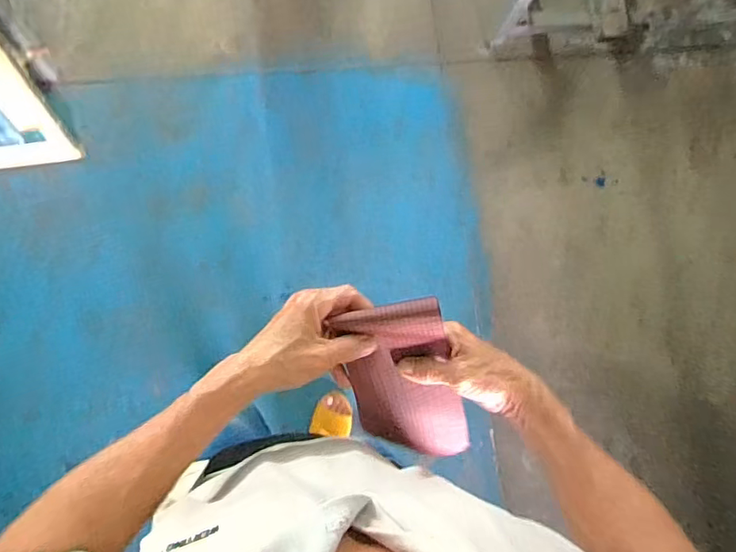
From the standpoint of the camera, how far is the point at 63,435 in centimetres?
125.5

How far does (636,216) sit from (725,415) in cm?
59.0

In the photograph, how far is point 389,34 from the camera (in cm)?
141.4

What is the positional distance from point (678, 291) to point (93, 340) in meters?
1.478

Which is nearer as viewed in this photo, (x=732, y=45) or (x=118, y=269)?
(x=118, y=269)

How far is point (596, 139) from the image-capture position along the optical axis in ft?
4.883

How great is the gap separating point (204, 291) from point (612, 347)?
3.435ft

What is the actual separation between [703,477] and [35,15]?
78.39 inches

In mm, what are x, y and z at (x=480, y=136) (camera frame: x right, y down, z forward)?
(305, -378, 1477)

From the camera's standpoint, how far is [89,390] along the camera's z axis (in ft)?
4.208

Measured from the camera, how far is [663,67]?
1.495 metres

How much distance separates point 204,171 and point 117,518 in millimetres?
1057

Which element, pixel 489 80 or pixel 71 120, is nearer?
pixel 71 120

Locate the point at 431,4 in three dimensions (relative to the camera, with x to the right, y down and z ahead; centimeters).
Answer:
(16.9, -72.0, 144.2)

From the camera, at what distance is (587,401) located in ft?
4.589

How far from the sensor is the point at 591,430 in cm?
140.2

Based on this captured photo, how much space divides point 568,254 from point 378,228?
1.634 feet

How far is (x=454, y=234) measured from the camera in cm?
140.2

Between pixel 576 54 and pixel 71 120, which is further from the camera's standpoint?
pixel 576 54

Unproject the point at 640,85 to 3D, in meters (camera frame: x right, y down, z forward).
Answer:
(0.738, -0.517, 1.475)

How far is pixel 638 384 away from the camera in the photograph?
1.411 m
